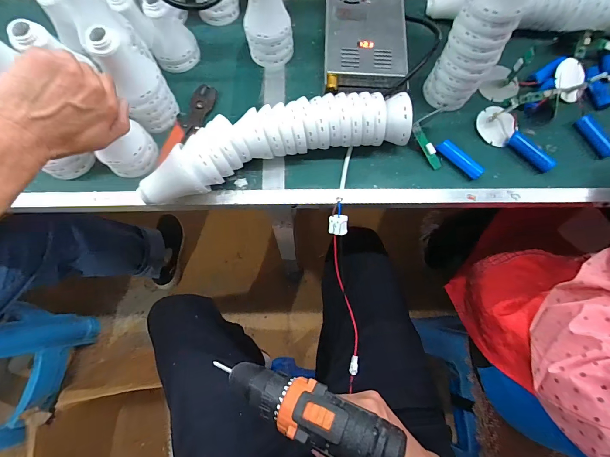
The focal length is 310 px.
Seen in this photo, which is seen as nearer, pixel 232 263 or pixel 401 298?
pixel 401 298

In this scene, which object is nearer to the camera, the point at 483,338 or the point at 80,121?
the point at 80,121

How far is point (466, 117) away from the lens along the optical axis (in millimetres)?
459

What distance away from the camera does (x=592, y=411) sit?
0.965 feet

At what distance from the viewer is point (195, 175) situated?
0.361 m

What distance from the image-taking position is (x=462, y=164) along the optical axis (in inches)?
16.51

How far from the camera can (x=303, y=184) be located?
419 mm

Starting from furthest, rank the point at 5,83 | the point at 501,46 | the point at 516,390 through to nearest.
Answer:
the point at 516,390, the point at 501,46, the point at 5,83

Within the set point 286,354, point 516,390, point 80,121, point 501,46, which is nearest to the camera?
point 80,121

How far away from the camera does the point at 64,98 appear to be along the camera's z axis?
26.7cm

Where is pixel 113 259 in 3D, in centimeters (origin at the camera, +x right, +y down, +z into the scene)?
(-51.8, 8.3, 83.2)

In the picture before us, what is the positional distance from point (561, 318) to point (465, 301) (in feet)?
0.900

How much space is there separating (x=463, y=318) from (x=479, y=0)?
0.544m

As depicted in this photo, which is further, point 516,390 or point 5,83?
point 516,390

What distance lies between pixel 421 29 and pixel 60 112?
53.6 centimetres

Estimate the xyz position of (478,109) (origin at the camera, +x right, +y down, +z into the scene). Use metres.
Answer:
(0.259, -0.177, 0.458)

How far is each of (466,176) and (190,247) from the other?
0.957 m

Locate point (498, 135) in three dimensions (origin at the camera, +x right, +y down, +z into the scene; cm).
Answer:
(28.5, -13.7, 45.3)

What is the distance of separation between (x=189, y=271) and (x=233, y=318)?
0.762 feet

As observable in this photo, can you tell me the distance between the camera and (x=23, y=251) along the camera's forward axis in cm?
63.1

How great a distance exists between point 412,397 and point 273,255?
2.218ft

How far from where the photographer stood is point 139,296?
3.558ft

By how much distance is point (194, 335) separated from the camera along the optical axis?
0.574m
